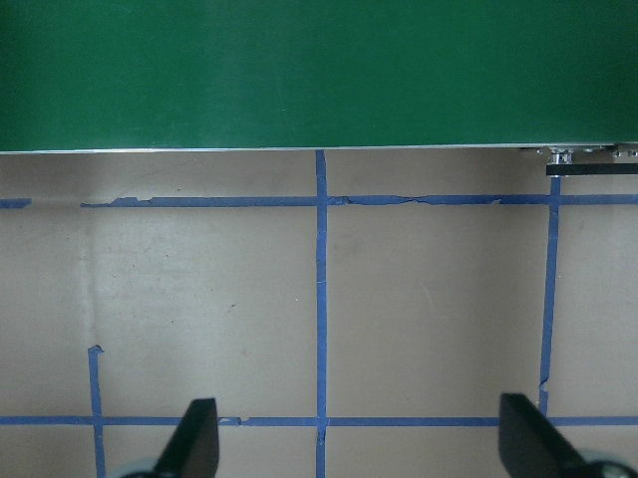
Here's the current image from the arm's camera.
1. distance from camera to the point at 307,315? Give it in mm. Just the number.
496
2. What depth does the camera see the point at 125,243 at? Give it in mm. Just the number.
489
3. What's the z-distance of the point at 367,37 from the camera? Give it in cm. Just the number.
38.9
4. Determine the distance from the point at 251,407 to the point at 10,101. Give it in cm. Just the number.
38.0
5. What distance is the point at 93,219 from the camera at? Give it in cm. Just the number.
48.6
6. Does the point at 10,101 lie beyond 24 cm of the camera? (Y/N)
Y
